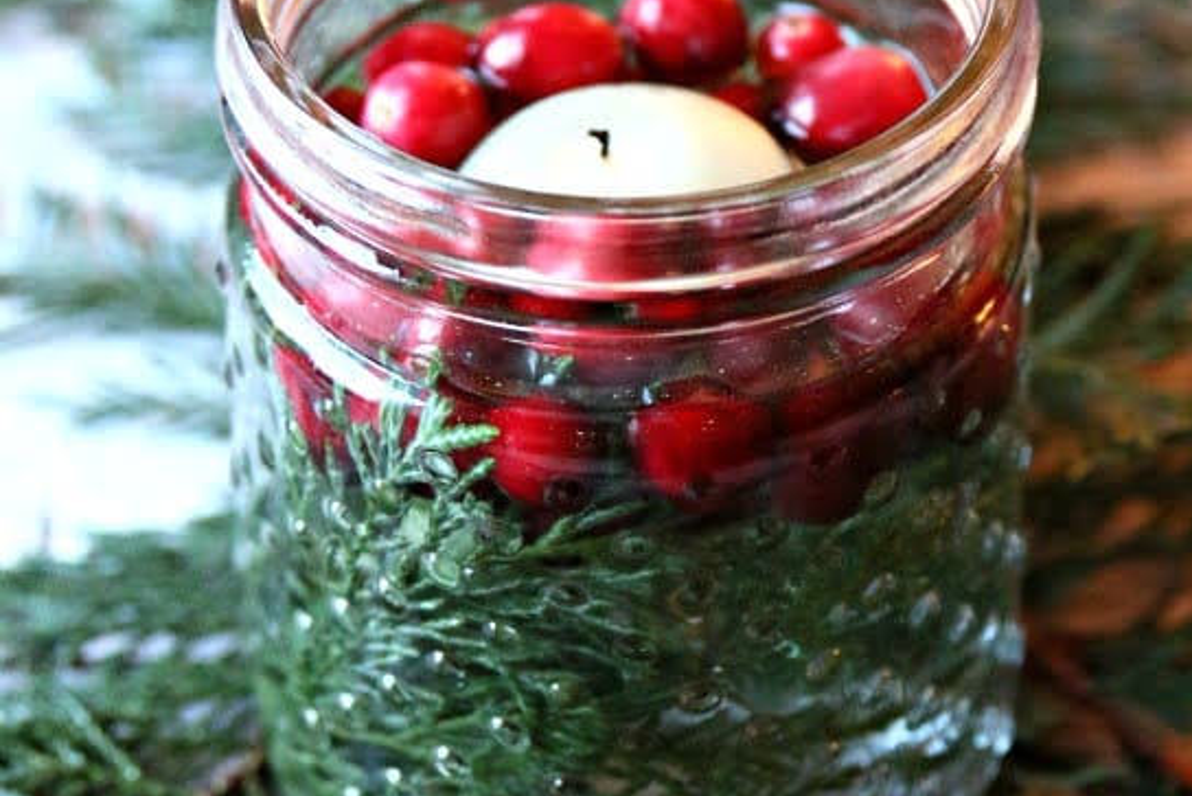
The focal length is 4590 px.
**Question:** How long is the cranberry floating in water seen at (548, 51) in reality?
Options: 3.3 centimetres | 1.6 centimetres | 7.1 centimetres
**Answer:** 1.6 centimetres

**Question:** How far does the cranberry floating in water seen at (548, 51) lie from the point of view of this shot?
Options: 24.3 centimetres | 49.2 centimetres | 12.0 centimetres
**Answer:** 49.2 centimetres

